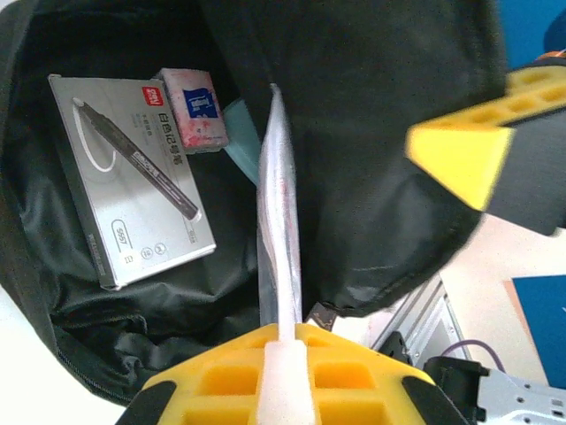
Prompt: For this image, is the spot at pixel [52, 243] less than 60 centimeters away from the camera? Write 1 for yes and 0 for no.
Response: 1

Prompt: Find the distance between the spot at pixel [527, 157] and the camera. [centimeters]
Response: approx. 12.2 centimeters

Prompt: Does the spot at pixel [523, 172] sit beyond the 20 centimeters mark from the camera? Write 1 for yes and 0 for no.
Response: 0

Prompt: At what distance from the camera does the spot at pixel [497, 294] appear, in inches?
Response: approx. 25.5 inches

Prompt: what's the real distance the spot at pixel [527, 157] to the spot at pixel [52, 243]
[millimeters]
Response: approx. 276 millimeters

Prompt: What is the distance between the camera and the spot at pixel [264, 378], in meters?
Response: approx. 0.065 meters

